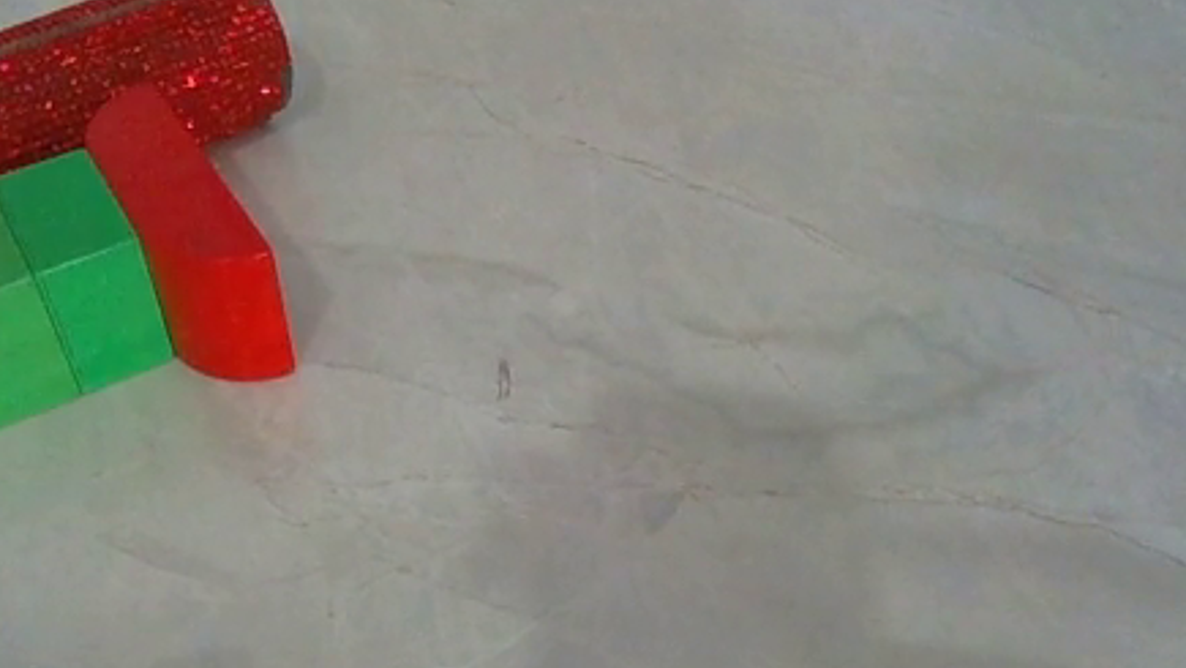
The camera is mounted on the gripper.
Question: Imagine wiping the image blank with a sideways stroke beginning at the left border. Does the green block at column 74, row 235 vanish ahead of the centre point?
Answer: Yes

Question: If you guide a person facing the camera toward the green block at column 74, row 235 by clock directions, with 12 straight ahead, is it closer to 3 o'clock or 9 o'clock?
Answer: 3 o'clock

